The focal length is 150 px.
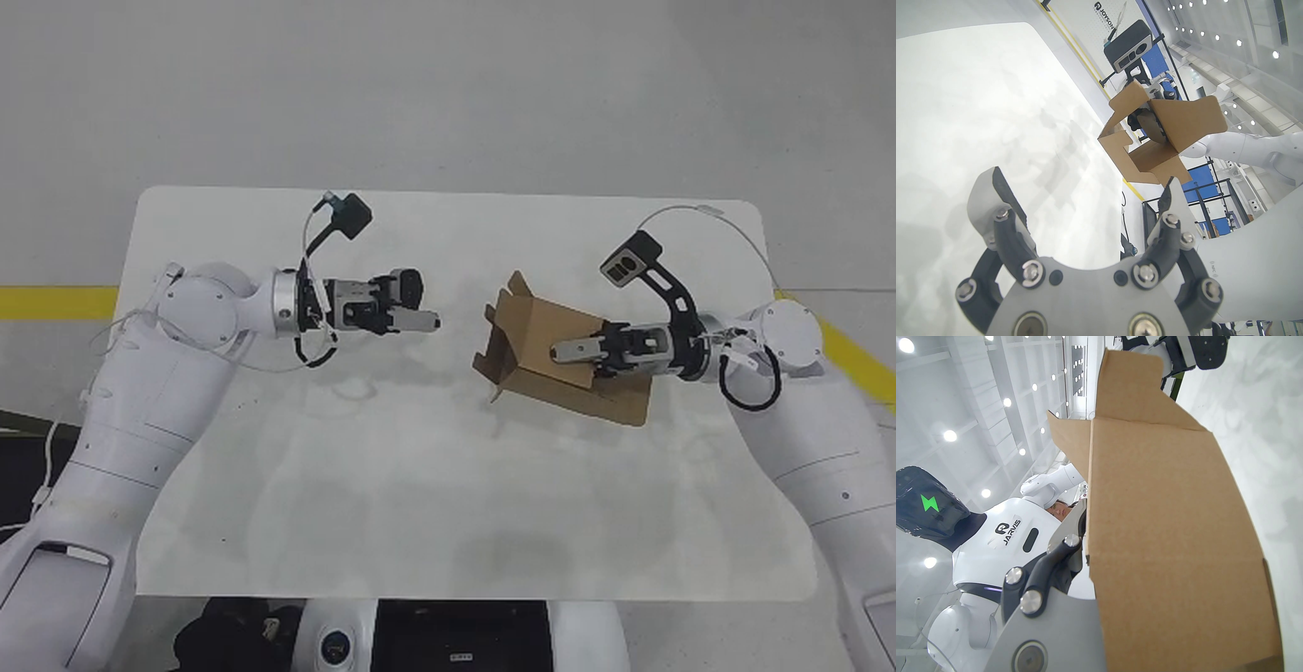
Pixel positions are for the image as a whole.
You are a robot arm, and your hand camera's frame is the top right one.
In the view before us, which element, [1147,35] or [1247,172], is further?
[1247,172]

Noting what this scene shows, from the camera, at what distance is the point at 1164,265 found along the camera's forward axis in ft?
0.202

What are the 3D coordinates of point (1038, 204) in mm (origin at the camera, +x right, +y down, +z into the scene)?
(-92, 60, 268)

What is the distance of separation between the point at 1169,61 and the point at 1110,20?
1105mm

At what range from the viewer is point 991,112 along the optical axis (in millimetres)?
253

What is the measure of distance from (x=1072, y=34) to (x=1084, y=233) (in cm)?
298.1

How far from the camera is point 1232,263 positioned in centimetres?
33.8

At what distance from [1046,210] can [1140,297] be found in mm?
248

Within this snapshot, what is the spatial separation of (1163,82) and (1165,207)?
307 millimetres

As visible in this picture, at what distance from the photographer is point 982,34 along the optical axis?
285 millimetres

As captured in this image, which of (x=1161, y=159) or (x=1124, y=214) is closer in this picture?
(x=1161, y=159)

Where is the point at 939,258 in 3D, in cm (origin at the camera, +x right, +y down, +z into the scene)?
(-15.8, 9.2, 14.5)

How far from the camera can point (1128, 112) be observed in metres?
0.174

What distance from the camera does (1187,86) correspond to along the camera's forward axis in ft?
16.885

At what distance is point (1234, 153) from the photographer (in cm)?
43.5

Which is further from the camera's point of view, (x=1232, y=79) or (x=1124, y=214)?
(x=1232, y=79)

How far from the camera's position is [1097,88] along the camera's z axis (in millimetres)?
2549
